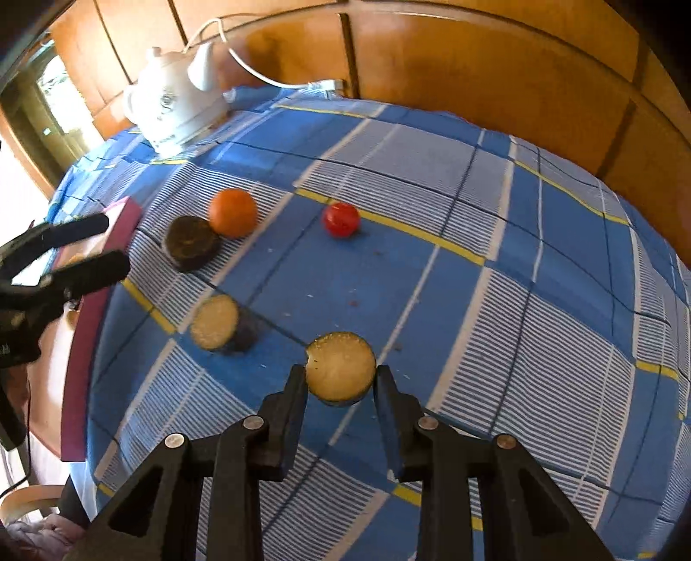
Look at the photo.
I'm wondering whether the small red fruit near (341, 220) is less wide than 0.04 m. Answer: Yes.
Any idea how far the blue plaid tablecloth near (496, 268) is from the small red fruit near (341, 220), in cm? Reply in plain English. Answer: The estimated distance from the small red fruit near (341, 220) to the blue plaid tablecloth near (496, 268) is 11.5 cm.
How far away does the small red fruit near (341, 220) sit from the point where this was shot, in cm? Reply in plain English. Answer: The depth of the small red fruit near (341, 220) is 17.8 cm.
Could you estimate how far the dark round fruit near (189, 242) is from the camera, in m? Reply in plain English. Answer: The dark round fruit near (189, 242) is at a depth of 0.176 m.
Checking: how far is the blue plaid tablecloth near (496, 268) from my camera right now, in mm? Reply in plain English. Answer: The blue plaid tablecloth near (496, 268) sits 163 mm from the camera.
